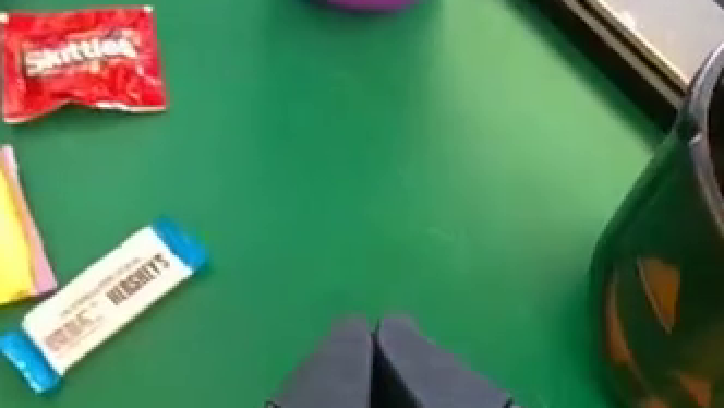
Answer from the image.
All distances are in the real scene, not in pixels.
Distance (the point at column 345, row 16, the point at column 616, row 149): 17.1 cm
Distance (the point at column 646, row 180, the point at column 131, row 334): 22.0 cm
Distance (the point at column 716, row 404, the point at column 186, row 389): 20.3 cm
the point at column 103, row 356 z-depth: 30.0 cm
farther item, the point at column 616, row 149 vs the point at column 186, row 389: The point at column 616, row 149
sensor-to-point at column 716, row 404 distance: 24.9 cm
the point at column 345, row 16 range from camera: 42.3 cm
